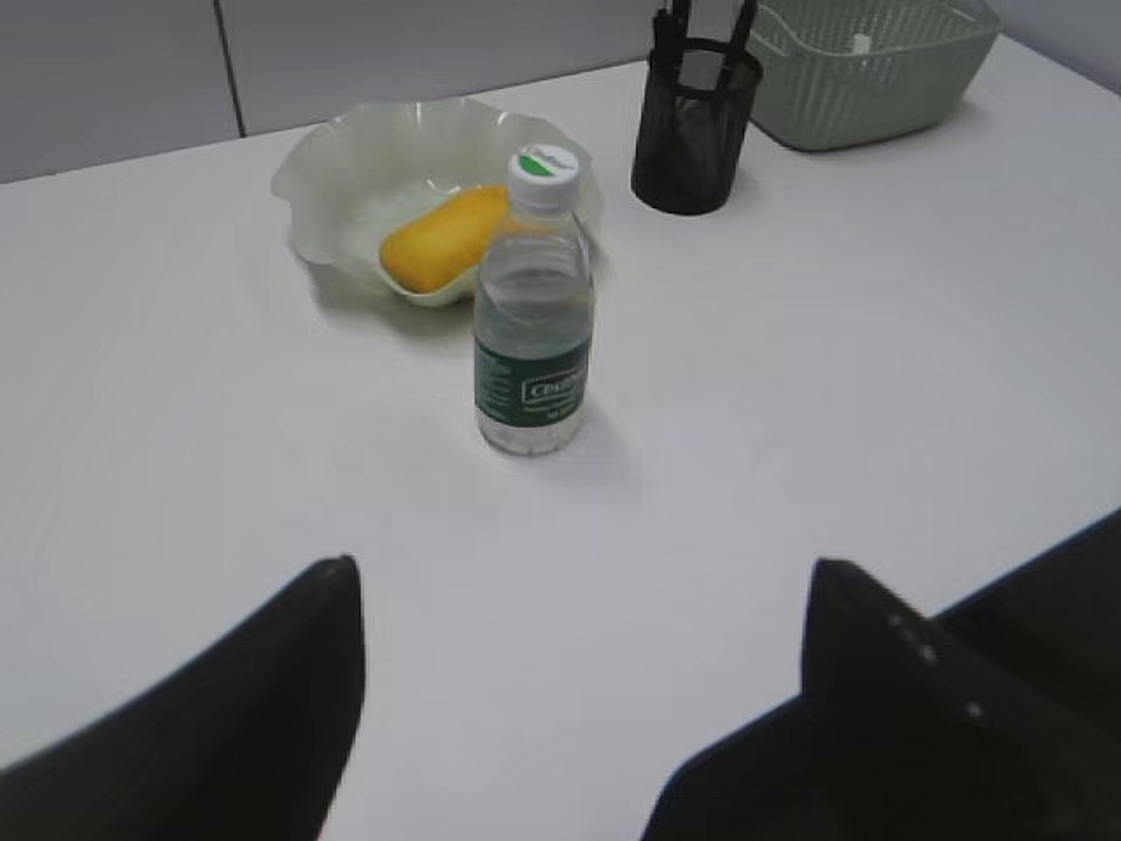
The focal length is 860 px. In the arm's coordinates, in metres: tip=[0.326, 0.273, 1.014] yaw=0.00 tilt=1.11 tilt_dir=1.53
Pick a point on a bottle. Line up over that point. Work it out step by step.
Bottle: pixel (535, 302)
Spot straight below the gripper: below the image
Error right in the image: about -0.004 m
Error up in the image: about 0.239 m
Image right, in the arm's axes = (cos(yaw), sin(yaw)) = (cos(0.00), sin(0.00)) = (1.000, 0.000)
Image up, in the arm's axes = (-sin(yaw), cos(yaw)) = (0.000, 1.000)
Move = error right * image right + error up * image up = -0.004 * (1.000, 0.000) + 0.239 * (0.000, 1.000) = (-0.004, 0.239) m
Target = tip + move = (0.326, 0.273) + (-0.004, 0.239) = (0.322, 0.512) m
Distance to move = sqrt((-0.004)^2 + 0.239^2) = 0.239 m
Lined up already (within 0.02 m)? 0.239 >= 0.02, so no
